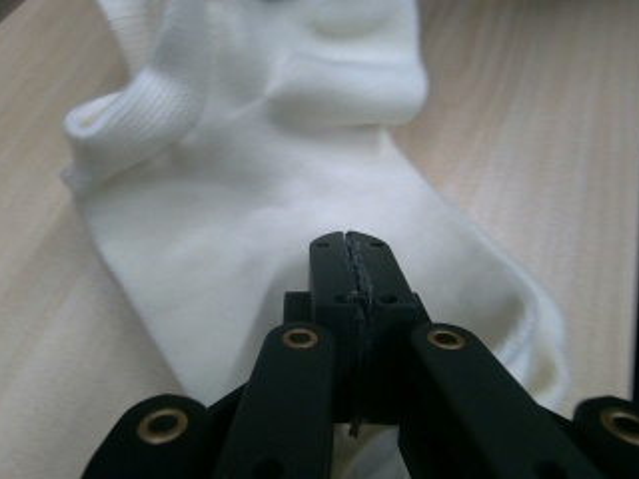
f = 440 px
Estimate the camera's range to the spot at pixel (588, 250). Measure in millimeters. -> 134
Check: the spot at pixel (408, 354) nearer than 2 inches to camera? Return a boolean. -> False
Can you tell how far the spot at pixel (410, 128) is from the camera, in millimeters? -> 142
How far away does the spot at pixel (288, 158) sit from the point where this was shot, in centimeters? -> 10.3
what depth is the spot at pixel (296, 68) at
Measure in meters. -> 0.096
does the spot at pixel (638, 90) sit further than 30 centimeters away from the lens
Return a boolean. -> False
